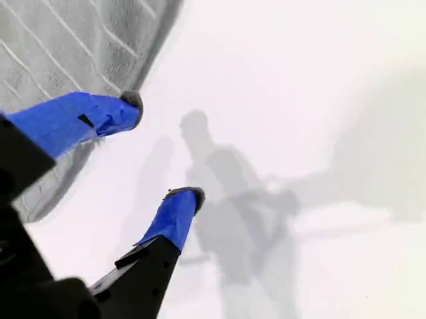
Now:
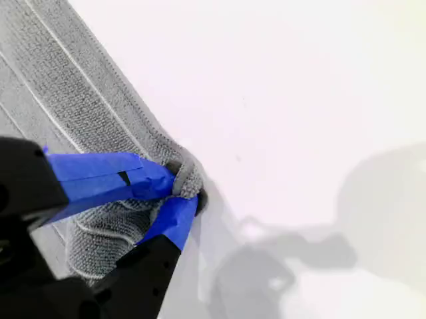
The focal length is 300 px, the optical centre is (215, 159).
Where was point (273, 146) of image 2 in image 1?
out of view
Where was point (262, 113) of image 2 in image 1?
out of view
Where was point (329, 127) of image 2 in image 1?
out of view
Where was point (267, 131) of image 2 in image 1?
out of view
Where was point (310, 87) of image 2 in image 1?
out of view
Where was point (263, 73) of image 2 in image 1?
out of view
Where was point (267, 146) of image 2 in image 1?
out of view
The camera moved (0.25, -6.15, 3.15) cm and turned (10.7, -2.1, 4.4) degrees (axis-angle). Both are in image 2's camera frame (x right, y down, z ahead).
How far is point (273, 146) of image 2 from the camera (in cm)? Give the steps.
Match in image 1: out of view, so can't triangulate
Depth by eye ≈ 13.5 cm
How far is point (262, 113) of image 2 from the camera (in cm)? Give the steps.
Match in image 1: out of view, so can't triangulate
Depth by eye ≈ 13.4 cm
